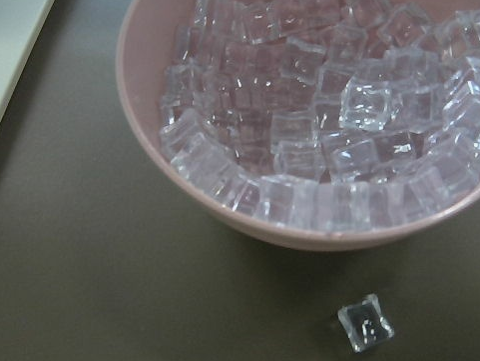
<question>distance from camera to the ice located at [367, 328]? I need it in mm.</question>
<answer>246</answer>
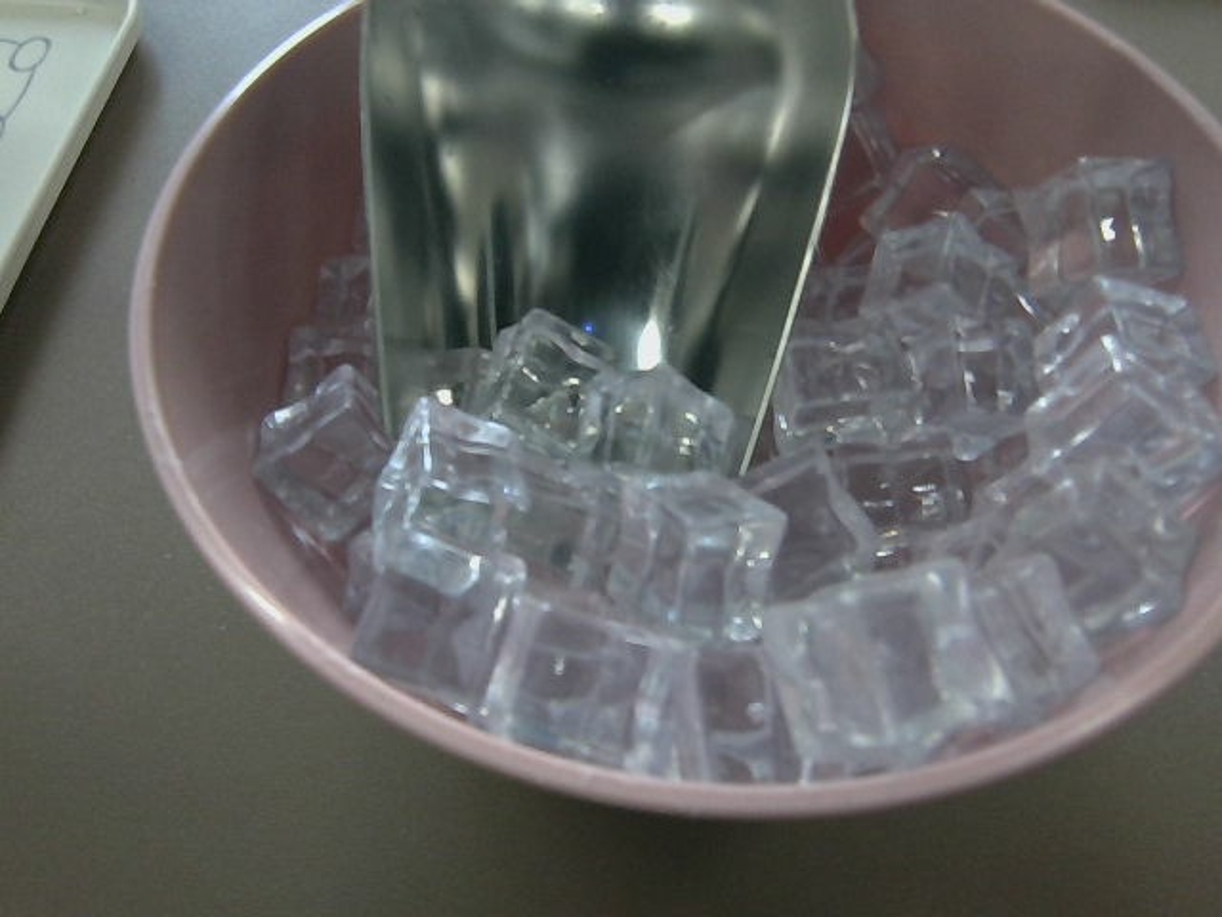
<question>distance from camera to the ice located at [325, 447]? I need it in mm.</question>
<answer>185</answer>
